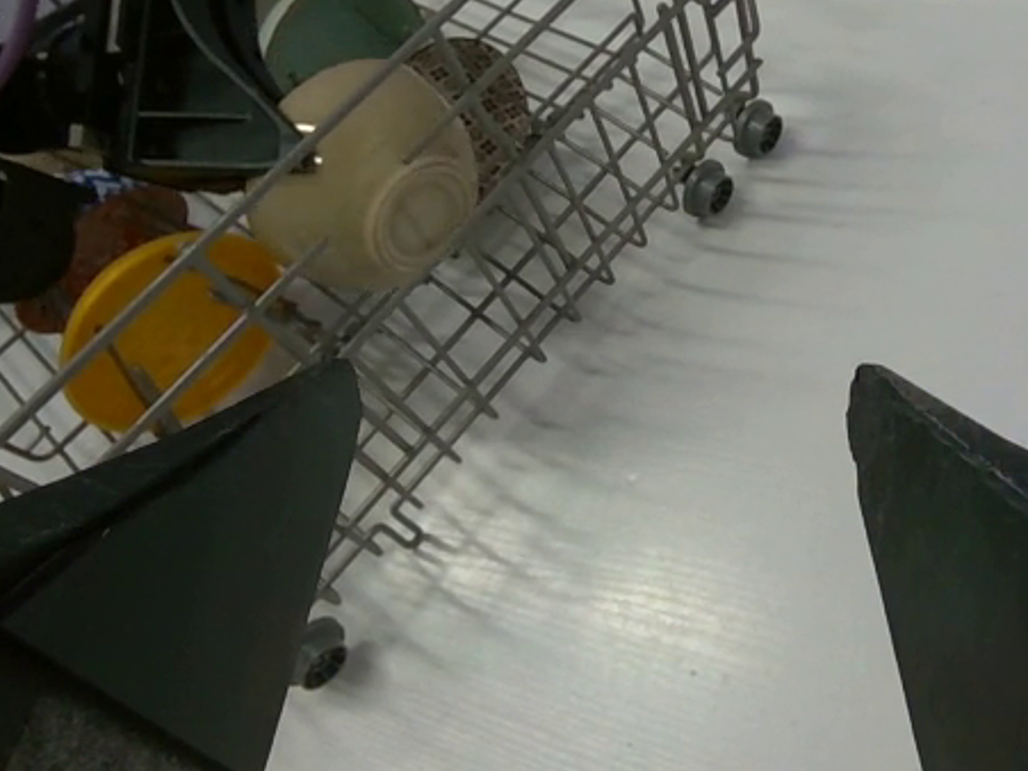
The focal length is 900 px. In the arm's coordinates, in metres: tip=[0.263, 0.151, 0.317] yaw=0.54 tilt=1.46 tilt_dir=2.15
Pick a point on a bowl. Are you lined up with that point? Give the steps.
Bowl: pixel (390, 204)
Where the gripper would land, going straight down: (806, 684)
Error right in the image ≈ -0.137 m
Error up in the image ≈ 0.164 m
Image right, in the arm's axes = (cos(yaw), sin(yaw)) = (cos(0.54), sin(0.54)) = (0.858, 0.514)
Image up, in the arm's axes = (-sin(yaw), cos(yaw)) = (-0.514, 0.858)
Move = error right * image right + error up * image up = -0.137 * (0.858, 0.514) + 0.164 * (-0.514, 0.858) = (-0.202, 0.070) m
New position = tip + move = (0.263, 0.151) + (-0.202, 0.070) = (0.061, 0.221) m
Length of the move = sqrt((-0.202)^2 + 0.070^2) = 0.214 m
Lined up (within 0.02 m)? 0.214 >= 0.02, so no
